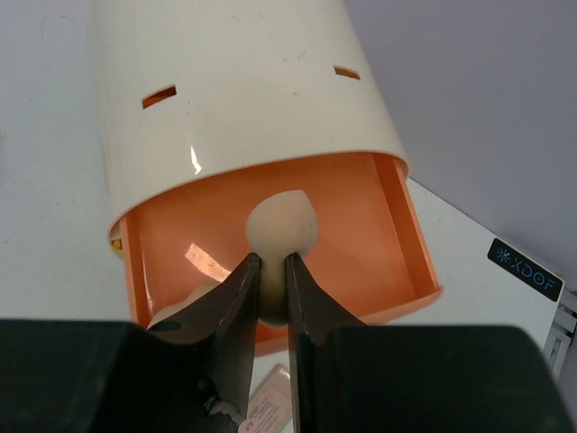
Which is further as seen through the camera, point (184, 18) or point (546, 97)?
point (546, 97)

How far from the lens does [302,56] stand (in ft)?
0.684

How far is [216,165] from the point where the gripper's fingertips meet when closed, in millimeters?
63

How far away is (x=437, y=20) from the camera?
0.290 meters

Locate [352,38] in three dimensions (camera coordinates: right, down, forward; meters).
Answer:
(0.045, -0.129, 0.246)

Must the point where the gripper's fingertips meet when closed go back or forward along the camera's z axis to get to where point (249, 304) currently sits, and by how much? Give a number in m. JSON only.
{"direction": "back", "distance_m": 0.044}

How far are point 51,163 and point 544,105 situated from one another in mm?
516

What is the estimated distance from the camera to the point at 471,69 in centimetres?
31.0

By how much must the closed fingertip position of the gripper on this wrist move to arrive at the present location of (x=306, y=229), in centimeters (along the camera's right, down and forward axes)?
(1.4, -1.3, 0.4)

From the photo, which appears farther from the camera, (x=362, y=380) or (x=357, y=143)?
(x=357, y=143)

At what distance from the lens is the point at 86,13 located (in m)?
0.477

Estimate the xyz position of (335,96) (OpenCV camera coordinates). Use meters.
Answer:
(0.028, -0.074, 0.207)

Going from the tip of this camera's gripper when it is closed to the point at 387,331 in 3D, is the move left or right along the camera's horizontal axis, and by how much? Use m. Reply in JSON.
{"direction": "right", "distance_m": 0.016}

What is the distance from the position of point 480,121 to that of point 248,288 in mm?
340

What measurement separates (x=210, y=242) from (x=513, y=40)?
0.276m

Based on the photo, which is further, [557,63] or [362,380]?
[557,63]

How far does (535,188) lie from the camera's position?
383 millimetres

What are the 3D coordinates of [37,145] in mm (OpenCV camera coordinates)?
(-301, -91, 418)

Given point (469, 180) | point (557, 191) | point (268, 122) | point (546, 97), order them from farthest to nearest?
point (469, 180) > point (557, 191) > point (546, 97) > point (268, 122)

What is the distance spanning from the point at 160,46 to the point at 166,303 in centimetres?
15.1

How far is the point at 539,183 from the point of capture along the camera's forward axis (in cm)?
37.2

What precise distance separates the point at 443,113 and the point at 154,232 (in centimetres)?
31.0

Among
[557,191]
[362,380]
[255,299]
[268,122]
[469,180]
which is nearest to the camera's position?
[362,380]

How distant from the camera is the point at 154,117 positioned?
194 mm

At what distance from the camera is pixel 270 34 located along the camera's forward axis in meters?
0.207

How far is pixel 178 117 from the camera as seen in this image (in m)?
0.190

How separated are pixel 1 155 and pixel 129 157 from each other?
1.077 feet
